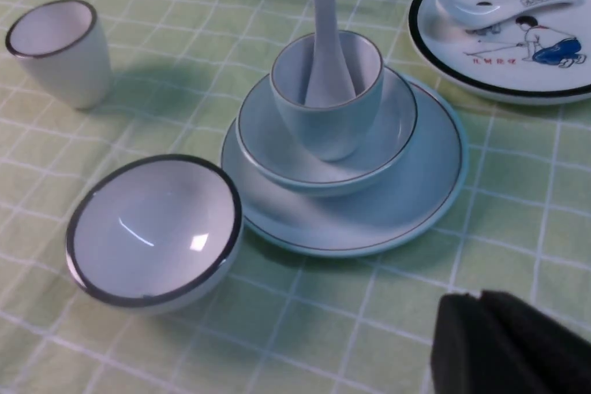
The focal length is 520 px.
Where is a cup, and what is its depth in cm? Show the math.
Location: (62, 56)
Opposite edges: (35, 79), (100, 25)
Apparent size = sqrt((100 - 35)^2 + (79 - 25)^2) = 85 px
True size ≈ 7.1 cm
Distance from the camera = focal length * true size / apparent size = 520 * 7.1 / 85 = 43.4 cm
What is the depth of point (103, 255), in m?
0.34
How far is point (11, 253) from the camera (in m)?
0.40
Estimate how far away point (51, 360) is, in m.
0.35
